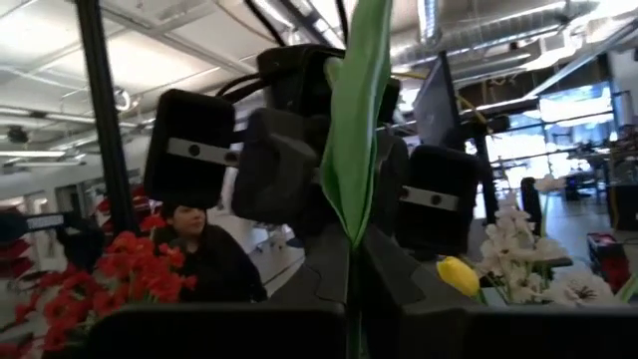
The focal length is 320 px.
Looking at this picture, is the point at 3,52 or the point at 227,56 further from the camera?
the point at 227,56

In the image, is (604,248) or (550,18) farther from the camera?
(550,18)

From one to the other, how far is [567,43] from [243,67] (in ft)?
15.825

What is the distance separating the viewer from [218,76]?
447.8 centimetres

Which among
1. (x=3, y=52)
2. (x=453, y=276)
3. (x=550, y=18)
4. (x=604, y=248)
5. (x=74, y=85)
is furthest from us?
(x=550, y=18)

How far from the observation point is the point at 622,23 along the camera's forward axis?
14.643 feet

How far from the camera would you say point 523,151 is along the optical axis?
498.9 centimetres

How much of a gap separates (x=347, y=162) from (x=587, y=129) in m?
6.024

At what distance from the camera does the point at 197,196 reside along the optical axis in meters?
0.187

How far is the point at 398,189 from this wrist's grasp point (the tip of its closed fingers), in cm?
7.9

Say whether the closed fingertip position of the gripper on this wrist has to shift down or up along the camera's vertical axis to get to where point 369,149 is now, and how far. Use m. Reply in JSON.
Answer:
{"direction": "up", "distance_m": 0.028}

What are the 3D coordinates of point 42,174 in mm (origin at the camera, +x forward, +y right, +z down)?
(4119, -3600, -88)

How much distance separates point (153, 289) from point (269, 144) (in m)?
0.320

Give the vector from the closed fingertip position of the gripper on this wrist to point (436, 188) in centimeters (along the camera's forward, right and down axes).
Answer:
(9.3, 6.1, -1.3)

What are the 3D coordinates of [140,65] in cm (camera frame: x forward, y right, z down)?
(384.7, -218.2, -138.4)

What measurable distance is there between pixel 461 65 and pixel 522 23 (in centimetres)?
95.0

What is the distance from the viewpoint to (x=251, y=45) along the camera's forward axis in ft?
12.791

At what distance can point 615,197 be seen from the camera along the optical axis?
373.2 centimetres

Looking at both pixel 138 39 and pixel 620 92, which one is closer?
pixel 138 39

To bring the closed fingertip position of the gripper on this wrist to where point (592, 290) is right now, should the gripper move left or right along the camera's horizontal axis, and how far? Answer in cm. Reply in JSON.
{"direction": "right", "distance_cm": 18.9}

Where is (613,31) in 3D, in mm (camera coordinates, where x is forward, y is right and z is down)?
(4530, 4109, -2107)

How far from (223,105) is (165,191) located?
59 millimetres

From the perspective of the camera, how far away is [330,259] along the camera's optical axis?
7.7 centimetres

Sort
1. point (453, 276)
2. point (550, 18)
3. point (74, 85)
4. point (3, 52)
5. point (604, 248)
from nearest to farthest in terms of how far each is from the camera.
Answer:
point (453, 276) < point (604, 248) < point (3, 52) < point (74, 85) < point (550, 18)

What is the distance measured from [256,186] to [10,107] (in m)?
4.887

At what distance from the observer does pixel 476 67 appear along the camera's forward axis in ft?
16.675

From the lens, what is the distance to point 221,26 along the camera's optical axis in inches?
135.15
